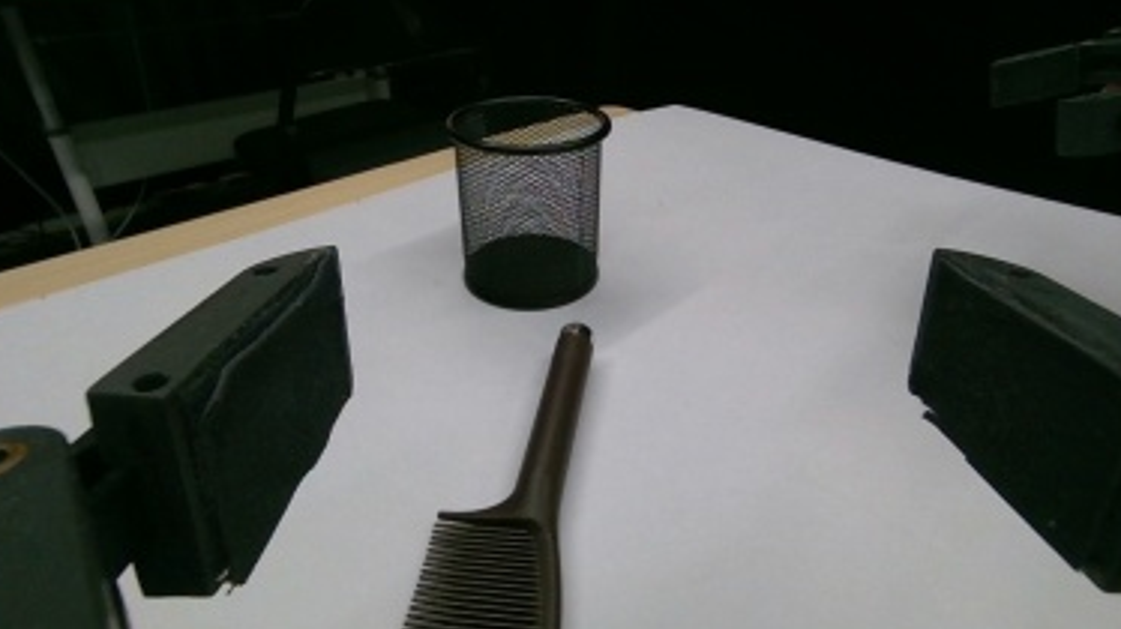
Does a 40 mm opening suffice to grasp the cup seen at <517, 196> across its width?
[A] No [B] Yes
[A]
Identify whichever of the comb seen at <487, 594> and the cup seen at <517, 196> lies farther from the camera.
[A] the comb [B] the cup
[B]
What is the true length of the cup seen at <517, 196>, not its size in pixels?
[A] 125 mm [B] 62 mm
[A]
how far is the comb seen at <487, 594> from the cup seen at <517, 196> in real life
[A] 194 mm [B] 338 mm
[A]
